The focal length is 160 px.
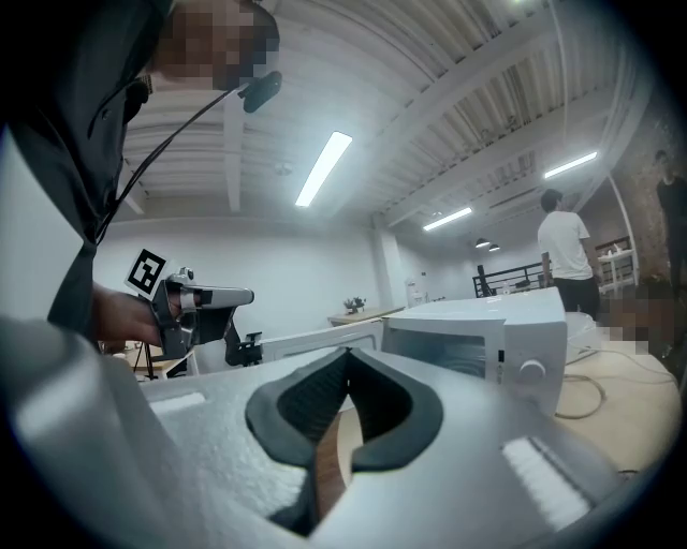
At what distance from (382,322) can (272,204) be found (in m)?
3.011

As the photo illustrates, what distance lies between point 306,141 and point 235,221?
175.5 centimetres

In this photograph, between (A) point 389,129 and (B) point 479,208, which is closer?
(A) point 389,129

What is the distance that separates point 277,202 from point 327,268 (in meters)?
1.560

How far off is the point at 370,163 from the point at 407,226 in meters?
2.909

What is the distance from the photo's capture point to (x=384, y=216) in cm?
374.3

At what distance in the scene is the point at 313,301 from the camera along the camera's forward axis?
284.1 centimetres

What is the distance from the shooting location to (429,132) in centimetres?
158.2

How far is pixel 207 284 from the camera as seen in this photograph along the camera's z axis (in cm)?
205.0

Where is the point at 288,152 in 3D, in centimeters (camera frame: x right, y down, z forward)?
(-74.7, -148.1, 173.4)

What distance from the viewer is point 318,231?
10.238 feet

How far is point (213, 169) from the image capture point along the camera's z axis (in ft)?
5.321

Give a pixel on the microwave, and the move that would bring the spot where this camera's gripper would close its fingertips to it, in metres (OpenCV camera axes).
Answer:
(484,331), offset (0.239, 0.052, 0.112)

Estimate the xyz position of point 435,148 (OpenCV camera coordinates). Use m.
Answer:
(1.260, -1.746, 1.854)

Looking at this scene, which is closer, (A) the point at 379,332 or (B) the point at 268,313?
(A) the point at 379,332

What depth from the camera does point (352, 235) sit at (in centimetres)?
350.6

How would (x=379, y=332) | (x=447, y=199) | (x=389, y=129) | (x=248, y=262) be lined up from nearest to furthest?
(x=379, y=332)
(x=389, y=129)
(x=248, y=262)
(x=447, y=199)

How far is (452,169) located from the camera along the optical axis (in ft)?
7.387
